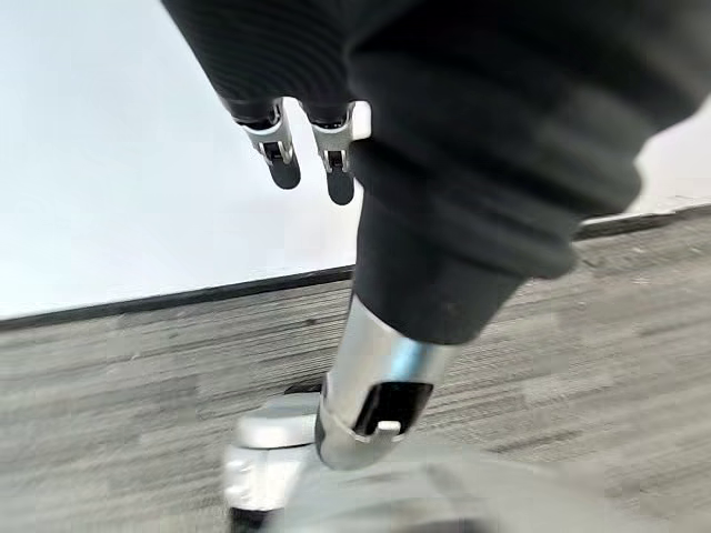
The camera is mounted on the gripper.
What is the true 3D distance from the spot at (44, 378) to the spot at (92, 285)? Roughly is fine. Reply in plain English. About 16 cm, straight-line.
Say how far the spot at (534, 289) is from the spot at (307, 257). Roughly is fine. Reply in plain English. Approximately 41 cm.
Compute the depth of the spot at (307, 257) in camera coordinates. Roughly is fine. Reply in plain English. 53 cm.
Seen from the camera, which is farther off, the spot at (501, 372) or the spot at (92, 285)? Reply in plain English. I'd go with the spot at (501, 372).
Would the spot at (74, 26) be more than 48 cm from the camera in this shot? No
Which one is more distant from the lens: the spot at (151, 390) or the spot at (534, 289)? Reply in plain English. The more distant is the spot at (534, 289).
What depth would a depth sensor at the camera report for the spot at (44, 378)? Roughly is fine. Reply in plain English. The depth is 52 cm.
